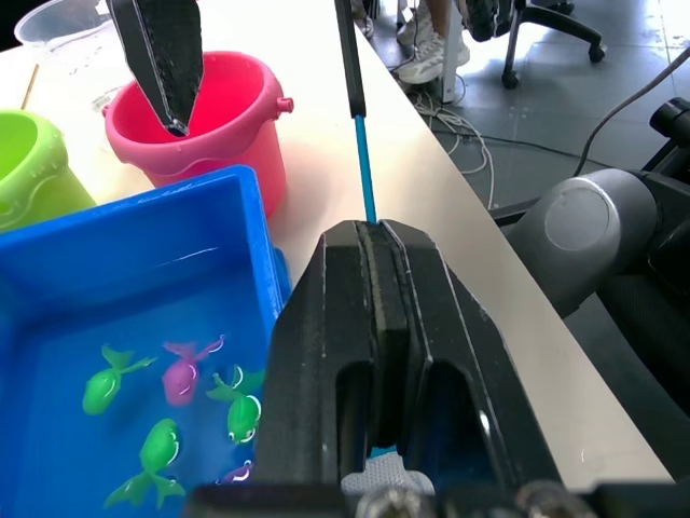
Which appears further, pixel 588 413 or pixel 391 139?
pixel 391 139

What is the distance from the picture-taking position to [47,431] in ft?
0.735

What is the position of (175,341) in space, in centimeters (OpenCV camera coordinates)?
(-9.7, 4.9, 24.3)

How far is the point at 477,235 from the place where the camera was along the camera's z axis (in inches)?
10.88

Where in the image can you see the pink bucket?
[206,120]

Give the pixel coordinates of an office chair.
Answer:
(556,19)

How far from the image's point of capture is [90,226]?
22.7cm

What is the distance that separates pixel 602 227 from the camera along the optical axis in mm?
355

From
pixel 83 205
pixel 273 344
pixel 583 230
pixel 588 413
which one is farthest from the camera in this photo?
pixel 583 230

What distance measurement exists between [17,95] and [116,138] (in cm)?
34.5

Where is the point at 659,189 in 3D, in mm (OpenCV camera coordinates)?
(277, -59, 362)

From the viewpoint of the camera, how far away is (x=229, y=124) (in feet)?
0.791

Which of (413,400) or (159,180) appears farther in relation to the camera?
(159,180)

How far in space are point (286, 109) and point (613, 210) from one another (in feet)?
0.926

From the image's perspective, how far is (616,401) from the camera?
0.202 m

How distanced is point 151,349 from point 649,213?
0.403m

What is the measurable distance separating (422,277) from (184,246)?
213mm

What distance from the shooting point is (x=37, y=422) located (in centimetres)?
22.8

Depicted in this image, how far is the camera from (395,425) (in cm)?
6.4
